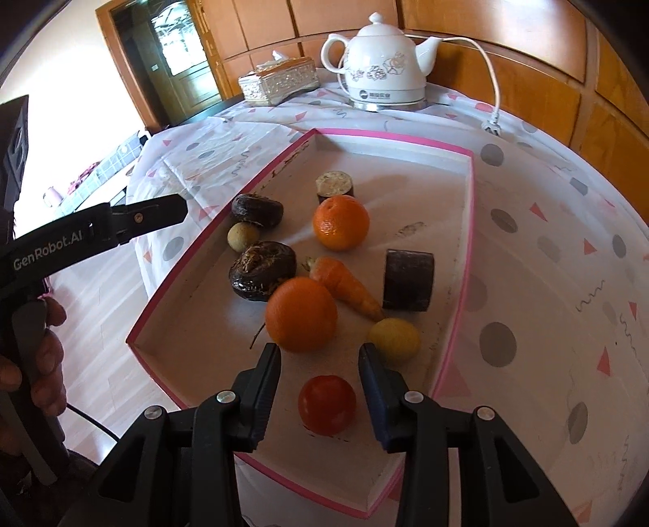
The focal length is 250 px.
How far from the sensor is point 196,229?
237mm

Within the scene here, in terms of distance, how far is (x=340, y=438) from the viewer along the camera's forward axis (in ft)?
0.38

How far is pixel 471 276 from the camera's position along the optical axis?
0.507 ft

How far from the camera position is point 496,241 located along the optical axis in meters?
0.17

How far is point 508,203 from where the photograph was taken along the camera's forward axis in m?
0.19

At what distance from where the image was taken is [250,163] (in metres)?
0.30

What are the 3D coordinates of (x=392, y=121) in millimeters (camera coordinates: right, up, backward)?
(100, 218, -274)

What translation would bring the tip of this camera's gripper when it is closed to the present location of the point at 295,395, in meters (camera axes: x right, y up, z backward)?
(-0.014, -0.028, -0.003)

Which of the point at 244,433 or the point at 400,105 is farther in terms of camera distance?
the point at 400,105

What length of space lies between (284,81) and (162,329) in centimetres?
58.2

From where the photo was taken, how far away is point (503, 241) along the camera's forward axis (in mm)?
165

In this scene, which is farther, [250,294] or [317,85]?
[317,85]

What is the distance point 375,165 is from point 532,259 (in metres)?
0.18

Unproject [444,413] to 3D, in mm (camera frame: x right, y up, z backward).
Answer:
(44, -46, -71)

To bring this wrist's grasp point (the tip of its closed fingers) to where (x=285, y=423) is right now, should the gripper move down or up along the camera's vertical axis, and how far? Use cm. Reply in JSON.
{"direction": "down", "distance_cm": 4.3}

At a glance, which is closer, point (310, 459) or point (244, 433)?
point (244, 433)

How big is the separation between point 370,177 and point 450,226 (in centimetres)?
9.6

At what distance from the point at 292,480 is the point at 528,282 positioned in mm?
205

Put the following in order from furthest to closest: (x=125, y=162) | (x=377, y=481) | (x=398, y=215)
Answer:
1. (x=125, y=162)
2. (x=398, y=215)
3. (x=377, y=481)

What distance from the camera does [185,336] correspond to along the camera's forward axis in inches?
6.54

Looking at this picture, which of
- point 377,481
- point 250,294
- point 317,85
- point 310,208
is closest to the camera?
point 377,481

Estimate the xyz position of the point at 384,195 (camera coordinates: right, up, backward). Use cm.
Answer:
(5.9, 7.9, -21.0)

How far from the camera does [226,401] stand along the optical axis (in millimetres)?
72

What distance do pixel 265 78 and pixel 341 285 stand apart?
21.61 inches

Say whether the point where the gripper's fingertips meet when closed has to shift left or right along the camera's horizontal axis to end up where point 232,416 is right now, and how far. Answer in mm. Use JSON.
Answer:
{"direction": "left", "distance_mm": 30}

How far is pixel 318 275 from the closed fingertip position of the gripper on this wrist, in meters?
0.05

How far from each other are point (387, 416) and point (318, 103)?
533 mm
